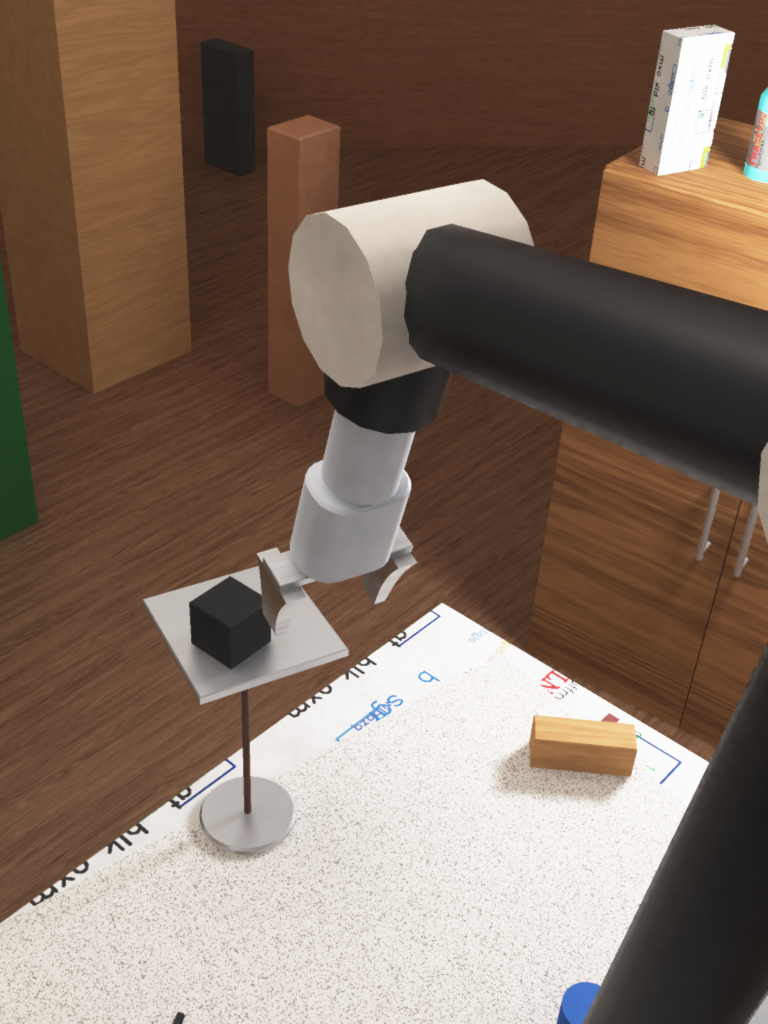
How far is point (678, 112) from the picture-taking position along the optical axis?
159.9 cm

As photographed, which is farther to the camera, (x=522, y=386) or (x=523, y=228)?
(x=523, y=228)

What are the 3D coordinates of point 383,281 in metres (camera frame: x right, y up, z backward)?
(0.000, 0.099, -0.527)

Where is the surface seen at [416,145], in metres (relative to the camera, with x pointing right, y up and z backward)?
(0.111, 1.256, -4.202)

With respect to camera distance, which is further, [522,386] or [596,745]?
[596,745]

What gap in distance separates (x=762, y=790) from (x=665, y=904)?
9.7 centimetres

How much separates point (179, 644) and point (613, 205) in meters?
1.016

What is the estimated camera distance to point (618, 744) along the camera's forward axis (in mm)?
1125

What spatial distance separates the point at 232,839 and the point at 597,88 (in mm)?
3673

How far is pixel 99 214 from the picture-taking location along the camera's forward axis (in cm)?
258.5

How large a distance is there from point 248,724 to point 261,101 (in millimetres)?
3398

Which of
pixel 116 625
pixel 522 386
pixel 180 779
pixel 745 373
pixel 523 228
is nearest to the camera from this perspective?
pixel 745 373

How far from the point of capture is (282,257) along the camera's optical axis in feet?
8.547

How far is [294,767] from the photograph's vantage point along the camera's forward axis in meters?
1.133

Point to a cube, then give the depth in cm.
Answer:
(229,622), 88.6 cm

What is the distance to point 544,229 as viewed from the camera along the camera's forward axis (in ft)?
12.108

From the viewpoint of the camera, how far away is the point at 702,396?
15.61 inches

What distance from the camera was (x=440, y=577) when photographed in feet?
7.632
